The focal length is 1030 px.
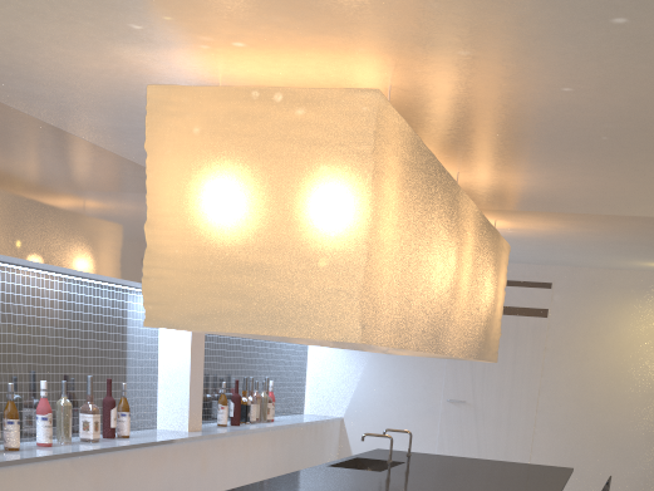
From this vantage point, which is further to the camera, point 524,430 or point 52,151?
point 524,430

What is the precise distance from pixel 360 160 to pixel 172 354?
6.63 ft

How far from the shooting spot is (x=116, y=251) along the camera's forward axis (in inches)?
132

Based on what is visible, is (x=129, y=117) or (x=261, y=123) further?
(x=129, y=117)

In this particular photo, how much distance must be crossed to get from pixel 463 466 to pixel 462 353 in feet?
2.50

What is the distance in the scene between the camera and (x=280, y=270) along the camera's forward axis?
2090mm

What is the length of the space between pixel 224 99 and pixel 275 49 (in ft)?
0.40

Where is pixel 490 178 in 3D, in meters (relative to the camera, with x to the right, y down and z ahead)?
(0.46, -0.17, 3.26)

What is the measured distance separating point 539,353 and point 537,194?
2.17 m

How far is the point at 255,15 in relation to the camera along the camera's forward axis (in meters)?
1.96

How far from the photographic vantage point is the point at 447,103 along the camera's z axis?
2431 millimetres

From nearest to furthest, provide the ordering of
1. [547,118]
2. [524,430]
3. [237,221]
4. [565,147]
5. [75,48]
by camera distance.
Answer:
[237,221] → [75,48] → [547,118] → [565,147] → [524,430]

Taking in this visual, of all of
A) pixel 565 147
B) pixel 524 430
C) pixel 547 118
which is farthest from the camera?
pixel 524 430

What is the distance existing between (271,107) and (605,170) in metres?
1.19

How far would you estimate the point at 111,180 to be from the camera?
3330mm

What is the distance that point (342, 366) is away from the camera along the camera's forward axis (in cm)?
574

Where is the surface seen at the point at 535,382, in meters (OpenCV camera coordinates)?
(1.06, 0.64, 5.46)

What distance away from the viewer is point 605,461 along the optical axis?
5319 mm

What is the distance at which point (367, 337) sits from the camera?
82.6 inches

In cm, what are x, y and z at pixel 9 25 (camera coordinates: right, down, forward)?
(-56, -35, 215)

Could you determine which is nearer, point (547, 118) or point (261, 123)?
point (261, 123)

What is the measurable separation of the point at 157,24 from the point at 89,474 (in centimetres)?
137

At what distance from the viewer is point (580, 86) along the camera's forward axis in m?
2.21
